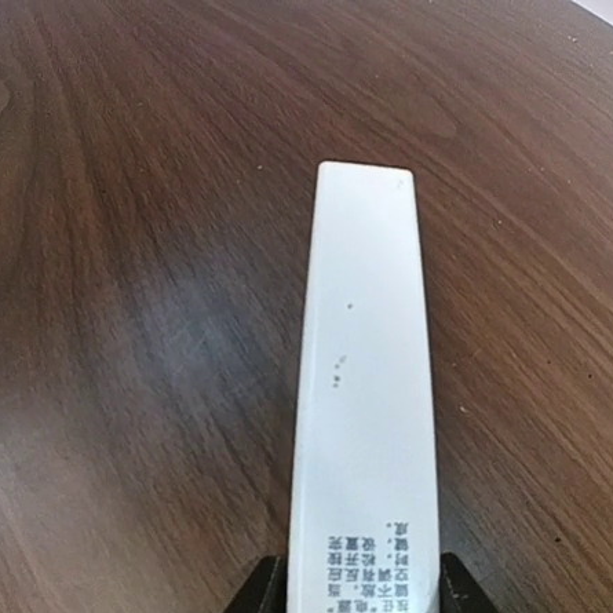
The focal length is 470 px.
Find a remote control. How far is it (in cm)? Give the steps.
Location: (362, 372)
Opposite edges: (296, 411), (433, 411)
Size in pixels = 433 - 296 = 137 px
True size ≈ 2.8 cm
Distance from the camera = focal length · true size / size in pixels = 470 · 2.8 / 137 = 9.6 cm
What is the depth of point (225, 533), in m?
0.099
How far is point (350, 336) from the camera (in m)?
0.102
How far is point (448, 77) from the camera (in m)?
0.230
